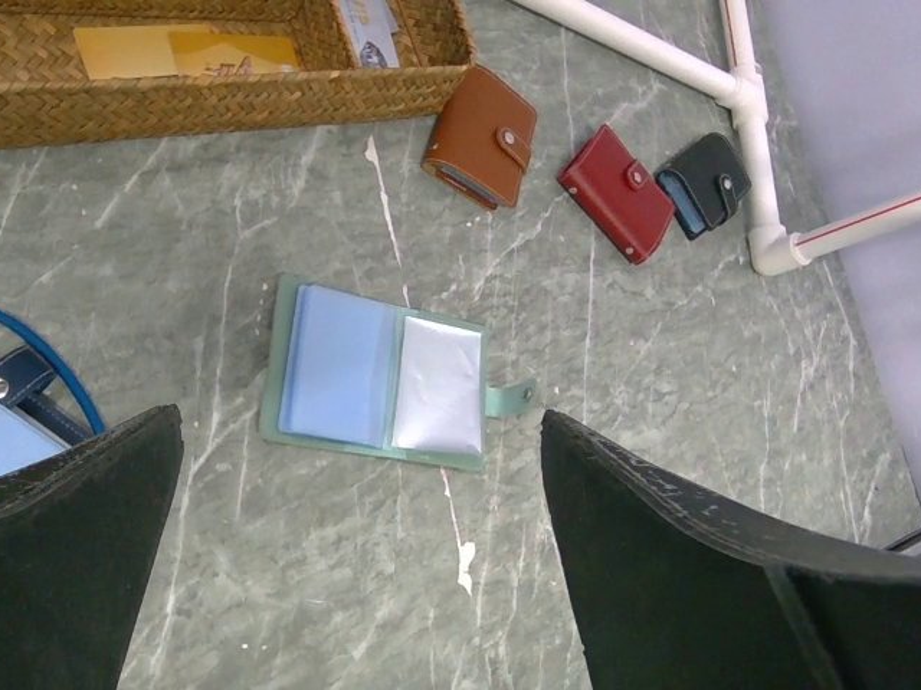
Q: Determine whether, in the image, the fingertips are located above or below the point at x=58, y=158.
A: Below
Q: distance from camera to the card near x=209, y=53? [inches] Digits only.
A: 16.0
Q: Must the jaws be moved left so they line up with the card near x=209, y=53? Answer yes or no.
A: Yes
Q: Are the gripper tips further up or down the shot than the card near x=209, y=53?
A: Down
